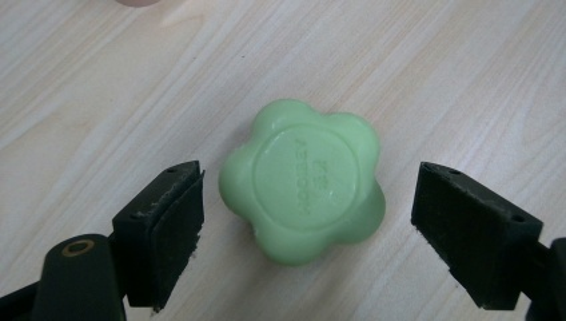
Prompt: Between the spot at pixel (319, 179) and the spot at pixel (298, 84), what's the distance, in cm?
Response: 6.3 cm

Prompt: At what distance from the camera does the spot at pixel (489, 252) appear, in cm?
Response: 6.7 cm

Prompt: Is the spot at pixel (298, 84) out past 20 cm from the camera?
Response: no

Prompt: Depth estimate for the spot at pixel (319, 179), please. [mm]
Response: 103 mm

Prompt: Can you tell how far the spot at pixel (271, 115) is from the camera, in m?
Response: 0.108 m

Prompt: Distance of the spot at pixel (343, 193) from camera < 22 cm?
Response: yes

